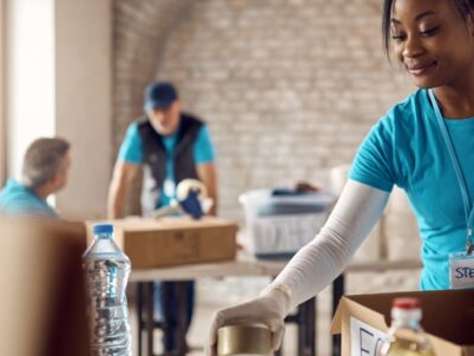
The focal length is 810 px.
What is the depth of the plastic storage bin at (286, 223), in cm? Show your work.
Opposite edges: (238, 200), (334, 200)
True span ≈ 37.5 cm
Span in the image = 334 - 238 = 96 px
Depth = focal length * true span / span in the image = 810 * 37.5 / 96 = 316.4 cm
